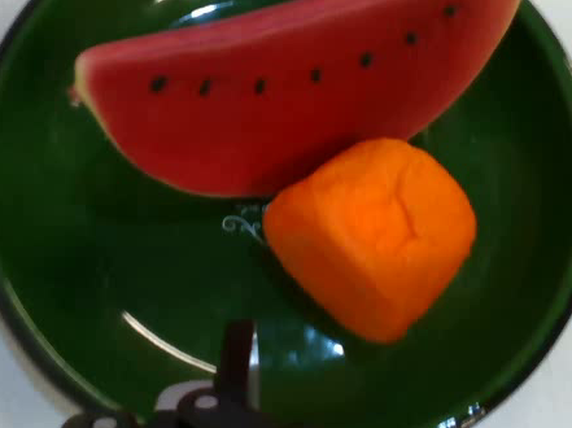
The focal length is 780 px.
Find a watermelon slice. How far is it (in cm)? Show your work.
Position in the image: (296, 87)
Opposite edges: (110, 138), (501, 38)
Size in the image = sqrt((501 - 110)**2 + (138 - 38)**2) = 404 px
Actual size ~ 13.7 cm
Distance from the camera = focal length * actual size / size in the image = 780 * 13.7 / 404 = 26.5 cm
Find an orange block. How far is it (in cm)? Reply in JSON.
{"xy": [370, 236], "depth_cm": 24.1}
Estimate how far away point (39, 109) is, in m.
0.298
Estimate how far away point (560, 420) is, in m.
0.284
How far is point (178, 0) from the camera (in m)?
0.329
